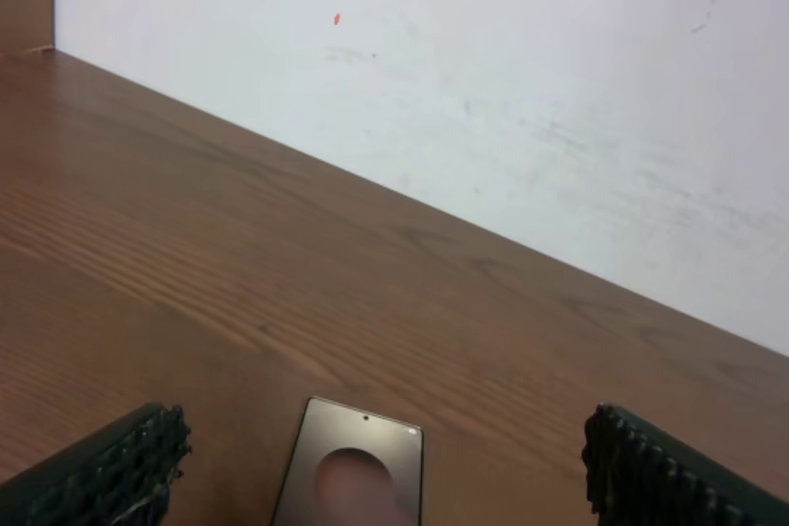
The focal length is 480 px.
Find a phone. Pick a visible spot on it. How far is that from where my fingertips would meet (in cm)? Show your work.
Where the fingertips would meet: pixel (382, 431), depth ≈ 9.5 cm
Phone: pixel (351, 484), depth ≈ 26.2 cm
Ahead = object depth − fingertip depth = 26.2 − 9.5 = 16.7 cm
Right of the fingertips ≈ -1.9 cm
Down from the fingertips ≈ 8.8 cm
Distance = √(ahead² + right² + down²) = √(16.7² + (-1.9)² + 8.8²) = 19.0 cm
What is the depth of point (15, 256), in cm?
31.3
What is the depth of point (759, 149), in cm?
52.2
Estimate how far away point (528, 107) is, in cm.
54.6
